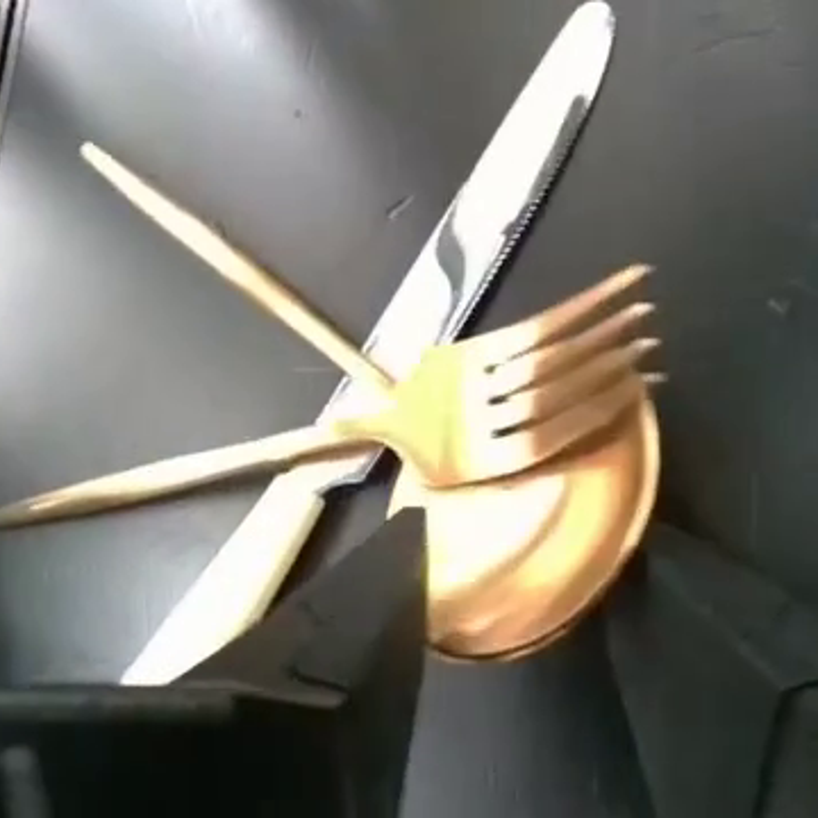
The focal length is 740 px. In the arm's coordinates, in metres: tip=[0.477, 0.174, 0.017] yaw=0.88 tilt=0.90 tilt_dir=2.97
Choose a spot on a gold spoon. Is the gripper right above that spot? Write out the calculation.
Gold spoon: pixel (557, 528)
Where the gripper would land: (521, 537)
Error right in the image ~ 0.012 m
Error up in the image ~ -0.004 m
Image right, in the arm's axes = (cos(yaw), sin(yaw)) = (cos(0.88), sin(0.88)) = (0.637, 0.771)
Image up, in the arm's axes = (-sin(yaw), cos(yaw)) = (-0.771, 0.637)
Move = error right * image right + error up * image up = 0.012 * (0.637, 0.771) + (-0.004) * (-0.771, 0.637) = (0.011, 0.007) m
Target = tip + move = (0.477, 0.174) + (0.011, 0.007) = (0.488, 0.181) m
Distance to move = sqrt(0.011**2 + 0.007**2) = 0.013 m
Lined up (within 0.02 m)? 0.013 < 0.02, so yes
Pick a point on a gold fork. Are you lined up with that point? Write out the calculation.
Gold fork: pixel (535, 378)
Where the gripper would land: (521, 537)
Error right in the image ~ 0.011 m
Error up in the image ~ 0.017 m
Image right, in the arm's axes = (cos(yaw), sin(yaw)) = (cos(0.88), sin(0.88)) = (0.637, 0.771)
Image up, in the arm's axes = (-sin(yaw), cos(yaw)) = (-0.771, 0.637)
Move = error right * image right + error up * image up = 0.011 * (0.637, 0.771) + 0.017 * (-0.771, 0.637) = (-0.006, 0.019) m
Target = tip + move = (0.477, 0.174) + (-0.006, 0.019) = (0.471, 0.193) m
Distance to move = sqrt((-0.006)**2 + 0.019**2) = 0.01992 m
Lined up (within 0.02 m)? 0.01992 < 0.02, so yes
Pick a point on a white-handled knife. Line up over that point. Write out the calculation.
White-handled knife: pixel (485, 194)
Where the gripper would land: (521, 537)
Error right in the image ~ -0.005 m
Error up in the image ~ 0.064 m
Image right, in the arm's axes = (cos(yaw), sin(yaw)) = (cos(0.88), sin(0.88)) = (0.637, 0.771)
Image up, in the arm's axes = (-sin(yaw), cos(yaw)) = (-0.771, 0.637)
Move = error right * image right + error up * image up = -0.005 * (0.637, 0.771) + 0.064 * (-0.771, 0.637) = (-0.053, 0.037) m
Target = tip + move = (0.477, 0.174) + (-0.053, 0.037) = (0.424, 0.211) m
Distance to move = sqrt((-0.053)**2 + 0.037**2) = 0.065 m
Lined up before the move (within 0.02 m)? 0.065 >= 0.02, so no
